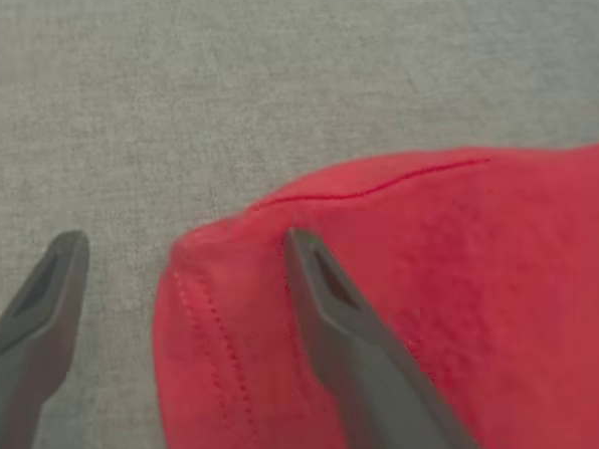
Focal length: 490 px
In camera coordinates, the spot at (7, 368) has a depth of 64 millimetres.
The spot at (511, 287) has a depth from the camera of 129 millimetres.
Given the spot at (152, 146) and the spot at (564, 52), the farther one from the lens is the spot at (564, 52).
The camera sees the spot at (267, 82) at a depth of 148 millimetres.
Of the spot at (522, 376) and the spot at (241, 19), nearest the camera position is the spot at (522, 376).
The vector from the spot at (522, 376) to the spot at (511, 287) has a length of 20 millimetres.
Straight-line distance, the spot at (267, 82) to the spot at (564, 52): 105 millimetres.
